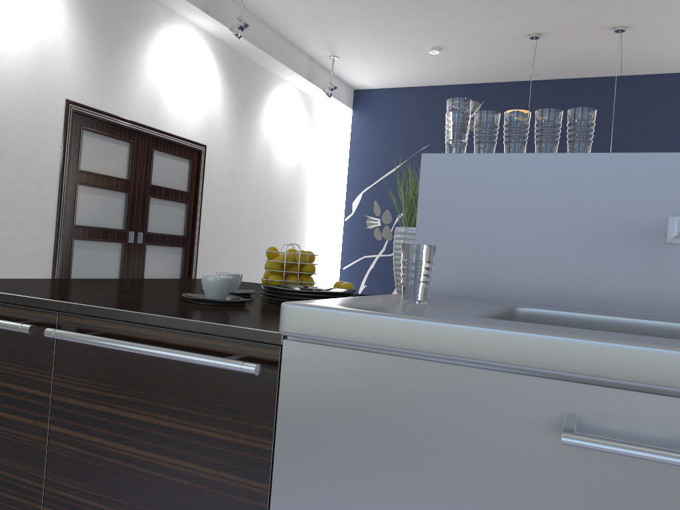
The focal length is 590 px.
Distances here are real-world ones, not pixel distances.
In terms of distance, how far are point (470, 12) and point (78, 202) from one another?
160 inches

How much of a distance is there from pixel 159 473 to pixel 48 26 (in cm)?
434

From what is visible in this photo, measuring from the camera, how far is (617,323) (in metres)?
1.33

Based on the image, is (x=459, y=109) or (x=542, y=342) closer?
(x=542, y=342)

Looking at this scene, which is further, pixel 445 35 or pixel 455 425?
pixel 445 35

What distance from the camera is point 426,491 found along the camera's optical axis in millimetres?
896

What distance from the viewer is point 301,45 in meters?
7.08

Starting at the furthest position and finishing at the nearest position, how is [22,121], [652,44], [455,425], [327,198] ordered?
1. [327,198]
2. [652,44]
3. [22,121]
4. [455,425]

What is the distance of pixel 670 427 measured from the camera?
765 millimetres

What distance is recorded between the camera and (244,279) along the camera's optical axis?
702 centimetres

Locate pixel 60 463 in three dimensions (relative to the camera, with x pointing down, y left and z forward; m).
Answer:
(0.43, 0.58, 1.22)

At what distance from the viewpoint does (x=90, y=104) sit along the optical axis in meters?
4.81

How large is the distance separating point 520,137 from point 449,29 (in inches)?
204

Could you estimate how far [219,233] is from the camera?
6.51 meters

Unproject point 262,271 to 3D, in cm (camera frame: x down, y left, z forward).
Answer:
(21, 97, 737)

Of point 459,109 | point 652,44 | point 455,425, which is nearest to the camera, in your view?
point 455,425

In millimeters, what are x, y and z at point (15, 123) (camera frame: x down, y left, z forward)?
(-942, 2329, 4228)

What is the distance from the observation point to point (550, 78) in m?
7.58

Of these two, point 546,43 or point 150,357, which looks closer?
point 150,357

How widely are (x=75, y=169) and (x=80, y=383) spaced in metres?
4.00

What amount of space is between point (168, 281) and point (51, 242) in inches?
113

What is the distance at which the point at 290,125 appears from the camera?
305 inches

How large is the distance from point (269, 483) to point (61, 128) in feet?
14.2
